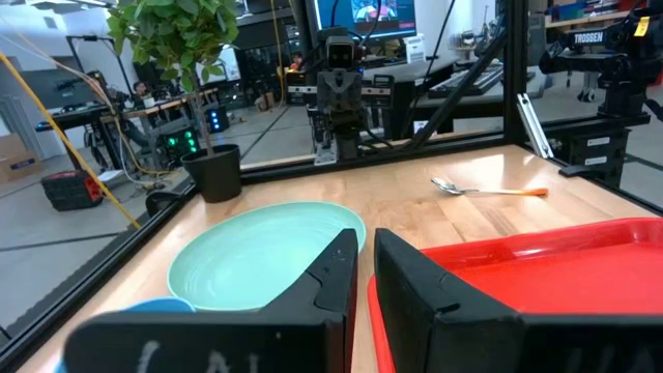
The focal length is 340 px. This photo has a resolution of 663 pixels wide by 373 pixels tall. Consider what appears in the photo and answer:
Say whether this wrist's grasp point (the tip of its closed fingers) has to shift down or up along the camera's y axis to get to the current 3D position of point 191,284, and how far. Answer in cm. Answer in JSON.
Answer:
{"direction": "down", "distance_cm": 9.2}

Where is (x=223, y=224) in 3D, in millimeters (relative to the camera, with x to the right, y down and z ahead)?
(-171, 53, 517)

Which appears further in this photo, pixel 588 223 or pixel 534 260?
pixel 588 223

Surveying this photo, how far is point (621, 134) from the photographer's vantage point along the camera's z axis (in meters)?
0.70

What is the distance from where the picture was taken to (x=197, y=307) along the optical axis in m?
0.36

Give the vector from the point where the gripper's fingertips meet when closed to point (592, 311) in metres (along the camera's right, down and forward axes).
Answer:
(0.214, 0.086, 0.179)

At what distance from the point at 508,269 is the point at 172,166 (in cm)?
475.4

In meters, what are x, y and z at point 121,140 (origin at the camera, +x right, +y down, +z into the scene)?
(-2.657, -0.621, 4.168)

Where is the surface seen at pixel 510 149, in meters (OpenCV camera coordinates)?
(0.368, -0.084, 0.698)

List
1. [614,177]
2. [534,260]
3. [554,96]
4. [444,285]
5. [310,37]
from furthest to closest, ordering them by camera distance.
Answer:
[554,96]
[310,37]
[614,177]
[534,260]
[444,285]

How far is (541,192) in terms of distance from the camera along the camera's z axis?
49.7 centimetres

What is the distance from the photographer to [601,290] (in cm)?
30.7

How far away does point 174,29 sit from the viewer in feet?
1.79

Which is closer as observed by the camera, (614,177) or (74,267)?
(614,177)

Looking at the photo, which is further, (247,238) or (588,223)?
(247,238)

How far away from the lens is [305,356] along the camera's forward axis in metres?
0.04

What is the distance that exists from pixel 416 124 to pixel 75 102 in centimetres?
434.6

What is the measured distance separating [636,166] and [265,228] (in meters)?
2.84

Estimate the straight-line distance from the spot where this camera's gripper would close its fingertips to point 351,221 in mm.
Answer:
373

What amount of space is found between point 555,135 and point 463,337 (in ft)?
2.71

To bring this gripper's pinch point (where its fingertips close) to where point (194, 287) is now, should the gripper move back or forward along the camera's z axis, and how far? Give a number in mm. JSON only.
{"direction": "forward", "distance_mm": 281}

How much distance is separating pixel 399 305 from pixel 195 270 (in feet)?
1.31

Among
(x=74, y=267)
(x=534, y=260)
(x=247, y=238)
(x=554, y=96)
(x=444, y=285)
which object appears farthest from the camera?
(x=554, y=96)

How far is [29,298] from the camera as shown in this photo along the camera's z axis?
203.5cm

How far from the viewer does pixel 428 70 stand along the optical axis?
3.516ft

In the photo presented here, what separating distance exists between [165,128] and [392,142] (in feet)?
15.20

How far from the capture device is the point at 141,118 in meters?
4.36
